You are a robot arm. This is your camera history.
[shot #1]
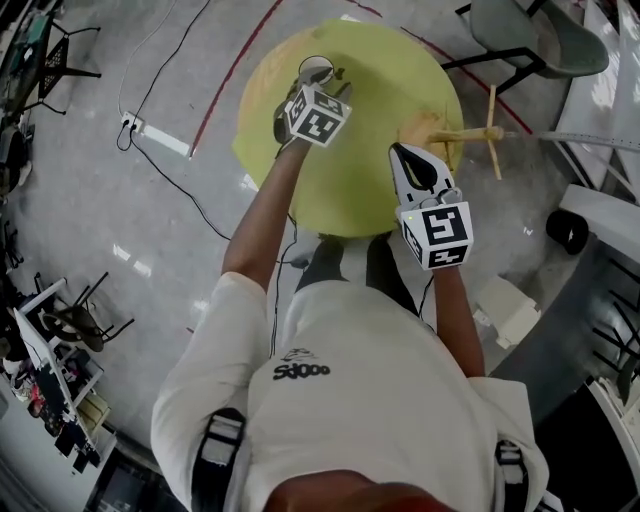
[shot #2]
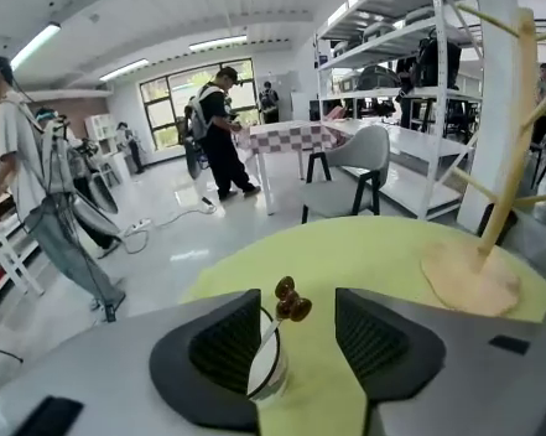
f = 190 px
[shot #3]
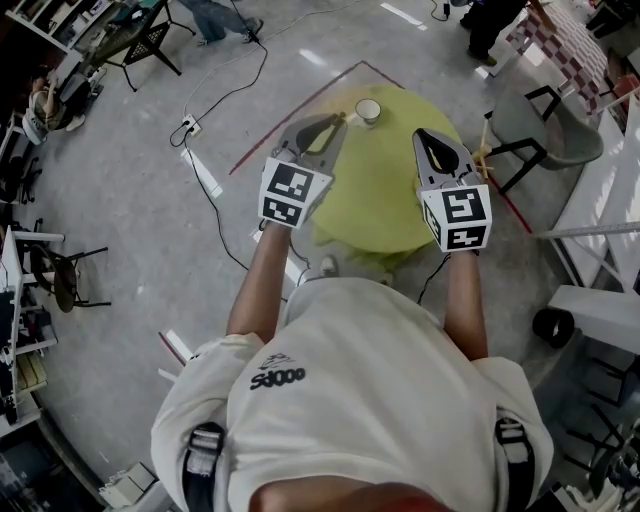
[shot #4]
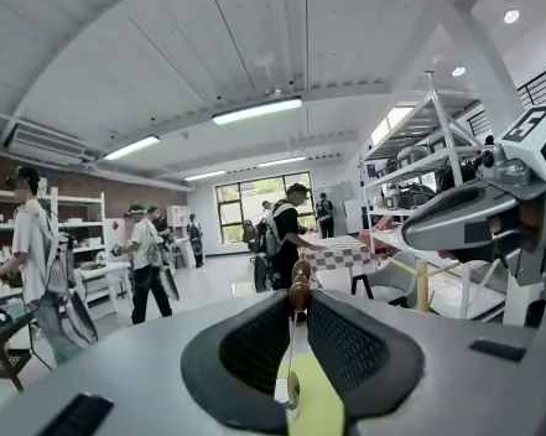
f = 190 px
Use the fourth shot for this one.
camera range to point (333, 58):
1.67 meters
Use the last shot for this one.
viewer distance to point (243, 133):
3.49 meters
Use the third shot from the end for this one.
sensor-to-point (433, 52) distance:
0.57 meters
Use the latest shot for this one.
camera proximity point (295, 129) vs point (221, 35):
point (221, 35)
